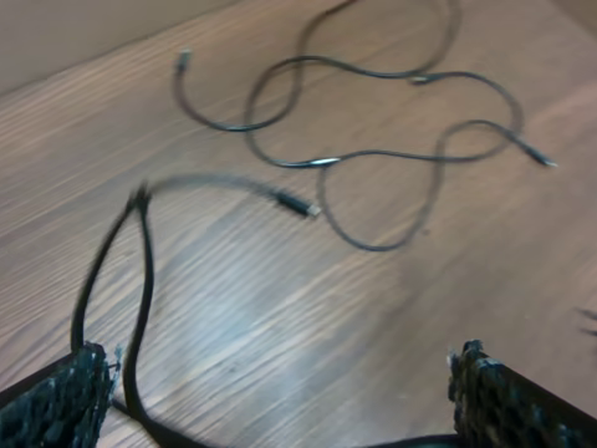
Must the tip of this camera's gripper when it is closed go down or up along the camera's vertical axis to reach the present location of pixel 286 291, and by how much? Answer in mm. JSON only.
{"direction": "down", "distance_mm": 35}

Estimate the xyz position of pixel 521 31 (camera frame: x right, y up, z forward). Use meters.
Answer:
(0.344, 0.296, 0.628)

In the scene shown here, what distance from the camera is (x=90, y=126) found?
0.448m

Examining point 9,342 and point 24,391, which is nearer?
point 24,391

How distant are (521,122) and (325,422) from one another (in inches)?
18.19

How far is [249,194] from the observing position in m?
0.446

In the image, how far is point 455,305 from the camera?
0.435 m

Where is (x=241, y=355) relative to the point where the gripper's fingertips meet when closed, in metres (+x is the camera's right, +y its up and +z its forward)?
(-0.050, -0.090, 0.285)

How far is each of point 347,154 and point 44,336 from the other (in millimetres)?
368

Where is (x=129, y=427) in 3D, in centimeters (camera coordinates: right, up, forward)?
(-14.6, -17.6, 34.2)

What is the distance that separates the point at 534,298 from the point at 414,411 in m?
0.191

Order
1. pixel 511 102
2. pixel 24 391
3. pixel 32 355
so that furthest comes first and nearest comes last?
pixel 511 102 > pixel 32 355 > pixel 24 391

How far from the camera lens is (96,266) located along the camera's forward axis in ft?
1.278

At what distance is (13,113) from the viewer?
1.439 ft

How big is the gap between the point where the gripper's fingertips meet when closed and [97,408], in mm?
43

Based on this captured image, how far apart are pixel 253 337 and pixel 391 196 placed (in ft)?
0.738

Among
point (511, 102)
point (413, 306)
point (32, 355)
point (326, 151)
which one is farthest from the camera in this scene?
point (511, 102)

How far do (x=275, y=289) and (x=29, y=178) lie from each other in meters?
0.283

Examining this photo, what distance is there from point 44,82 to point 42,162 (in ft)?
0.357

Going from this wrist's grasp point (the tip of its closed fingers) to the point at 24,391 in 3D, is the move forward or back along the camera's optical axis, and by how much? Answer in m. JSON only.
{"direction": "back", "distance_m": 0.028}

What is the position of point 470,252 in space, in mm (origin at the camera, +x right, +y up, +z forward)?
(195, -32, 463)

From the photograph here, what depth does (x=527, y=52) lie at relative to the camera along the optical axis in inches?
24.10

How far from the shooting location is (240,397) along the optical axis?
0.366m

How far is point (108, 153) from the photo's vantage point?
43.8 centimetres

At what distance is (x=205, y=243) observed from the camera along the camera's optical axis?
1.368 ft

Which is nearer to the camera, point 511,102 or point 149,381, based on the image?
point 149,381

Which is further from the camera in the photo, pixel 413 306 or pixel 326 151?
pixel 326 151
